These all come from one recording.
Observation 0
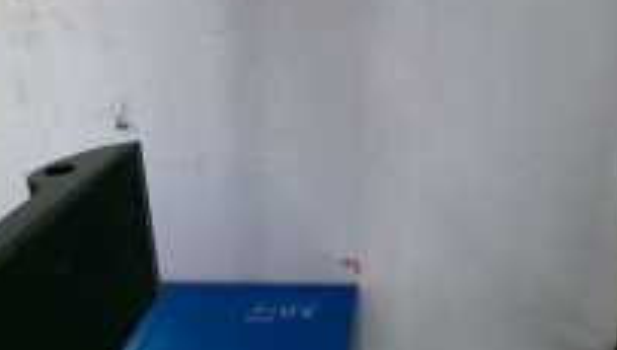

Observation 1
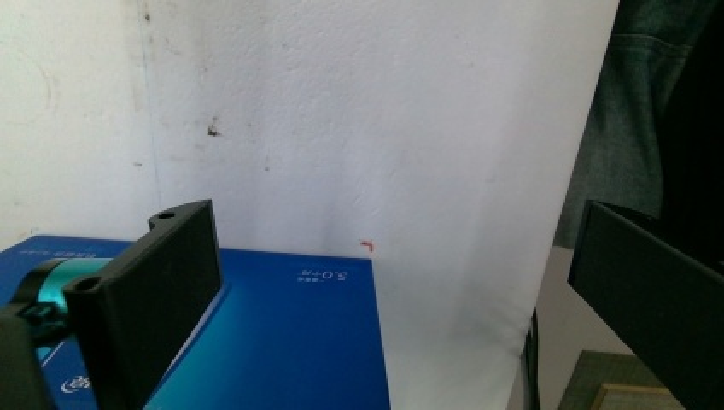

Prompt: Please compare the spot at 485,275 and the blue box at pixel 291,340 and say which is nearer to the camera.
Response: the blue box at pixel 291,340

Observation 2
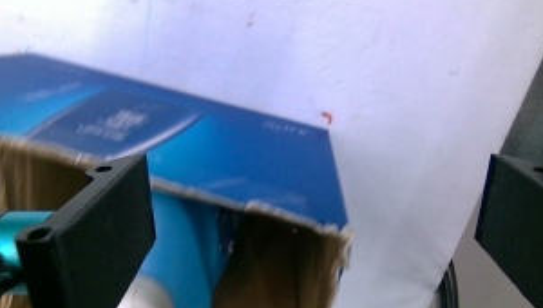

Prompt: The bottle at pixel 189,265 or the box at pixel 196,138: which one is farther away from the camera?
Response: the box

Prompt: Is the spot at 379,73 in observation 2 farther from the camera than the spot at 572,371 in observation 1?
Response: no

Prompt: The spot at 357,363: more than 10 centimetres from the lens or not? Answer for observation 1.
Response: yes

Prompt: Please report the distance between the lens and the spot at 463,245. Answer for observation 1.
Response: 28.8 centimetres

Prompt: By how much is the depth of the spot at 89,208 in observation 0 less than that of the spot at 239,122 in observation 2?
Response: 19.1 centimetres

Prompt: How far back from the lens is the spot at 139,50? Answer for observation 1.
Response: 23.1 centimetres

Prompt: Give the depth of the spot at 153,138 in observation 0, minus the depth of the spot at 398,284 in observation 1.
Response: 4.8 centimetres

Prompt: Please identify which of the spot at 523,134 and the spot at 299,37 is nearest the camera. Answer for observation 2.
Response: the spot at 299,37

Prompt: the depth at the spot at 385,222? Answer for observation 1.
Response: 27.8 centimetres

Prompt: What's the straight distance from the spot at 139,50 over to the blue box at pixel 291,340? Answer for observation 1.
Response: 20.0 centimetres

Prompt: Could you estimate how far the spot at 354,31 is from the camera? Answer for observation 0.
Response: 31.3 centimetres

